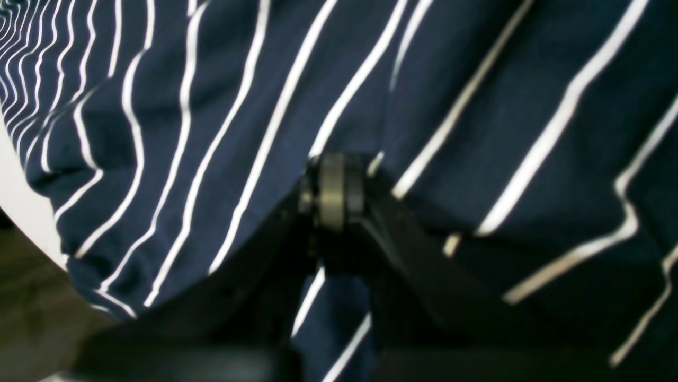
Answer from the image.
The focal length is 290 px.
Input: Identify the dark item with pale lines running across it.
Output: It is a piece of navy striped fabric, possibly a garment.
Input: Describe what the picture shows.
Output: A dark gripper is held over rumpled navy fabric with white stripes, with a bit of a white surface and a brown area visible at the left.
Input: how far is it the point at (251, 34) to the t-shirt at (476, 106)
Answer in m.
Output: 0.109
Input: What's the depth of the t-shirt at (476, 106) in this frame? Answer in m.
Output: 0.098
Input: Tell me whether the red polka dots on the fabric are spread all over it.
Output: It has white stripes on navy, not red polka dots.
